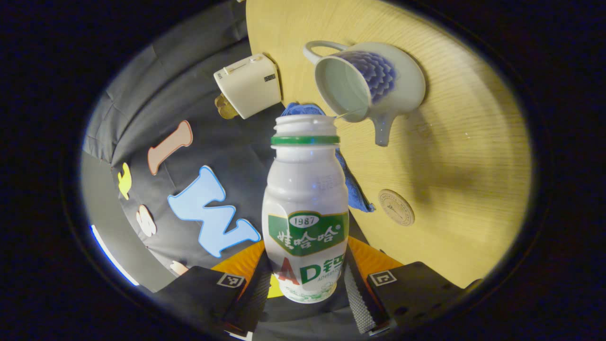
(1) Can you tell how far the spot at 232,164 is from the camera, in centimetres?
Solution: 53.2 centimetres
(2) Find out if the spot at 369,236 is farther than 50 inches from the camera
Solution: no
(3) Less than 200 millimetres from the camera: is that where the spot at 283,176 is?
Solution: yes
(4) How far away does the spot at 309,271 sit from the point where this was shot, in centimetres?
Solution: 7.8 centimetres
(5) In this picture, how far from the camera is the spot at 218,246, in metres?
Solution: 0.497 metres
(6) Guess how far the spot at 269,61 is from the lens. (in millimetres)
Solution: 306 millimetres
